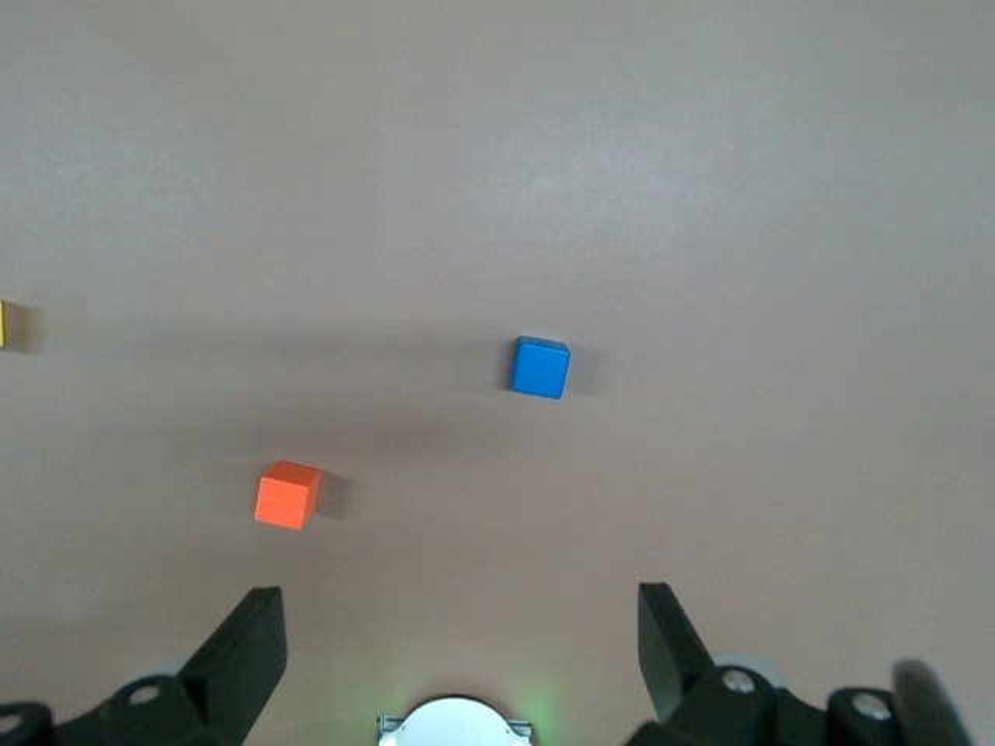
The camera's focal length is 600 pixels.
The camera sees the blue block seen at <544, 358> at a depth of 23.1 in.
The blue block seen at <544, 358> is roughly 1.9 in across.
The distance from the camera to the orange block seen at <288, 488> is 24.2 in.
